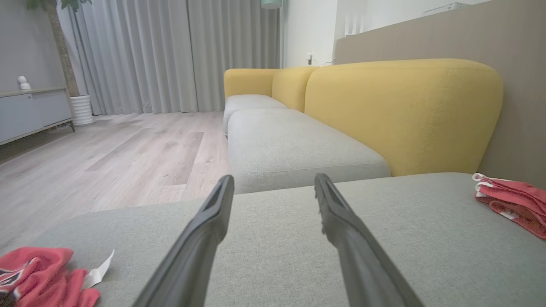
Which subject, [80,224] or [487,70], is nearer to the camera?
[80,224]

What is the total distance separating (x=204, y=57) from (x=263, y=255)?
373.8 cm

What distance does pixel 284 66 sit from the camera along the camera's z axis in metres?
3.31

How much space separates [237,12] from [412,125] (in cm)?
352.4

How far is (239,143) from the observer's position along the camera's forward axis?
0.89 m

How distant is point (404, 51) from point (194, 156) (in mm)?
1547

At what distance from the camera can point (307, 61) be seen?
238.4cm

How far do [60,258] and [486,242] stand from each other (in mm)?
580

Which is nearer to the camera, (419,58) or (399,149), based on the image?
(399,149)

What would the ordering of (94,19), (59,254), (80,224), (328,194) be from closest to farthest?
(328,194) → (59,254) → (80,224) → (94,19)

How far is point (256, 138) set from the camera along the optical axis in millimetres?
882

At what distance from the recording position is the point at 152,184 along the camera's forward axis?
124.0 cm

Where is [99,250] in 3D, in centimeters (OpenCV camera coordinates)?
(-25.8, 13.1, 29.8)

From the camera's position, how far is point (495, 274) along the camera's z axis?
25.5cm

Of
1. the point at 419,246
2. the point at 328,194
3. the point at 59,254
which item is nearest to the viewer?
the point at 328,194

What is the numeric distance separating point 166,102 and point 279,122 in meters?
3.08

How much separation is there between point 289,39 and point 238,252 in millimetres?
3277

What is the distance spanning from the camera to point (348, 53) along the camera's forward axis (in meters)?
1.60

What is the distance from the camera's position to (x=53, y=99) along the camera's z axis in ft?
6.71

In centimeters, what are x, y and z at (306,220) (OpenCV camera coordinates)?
(5.7, 9.9, 35.8)

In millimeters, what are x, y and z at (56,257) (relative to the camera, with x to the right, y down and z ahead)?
(-250, 110, 226)

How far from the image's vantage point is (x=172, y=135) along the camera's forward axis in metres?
2.24

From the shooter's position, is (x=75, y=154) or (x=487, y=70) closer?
(x=487, y=70)
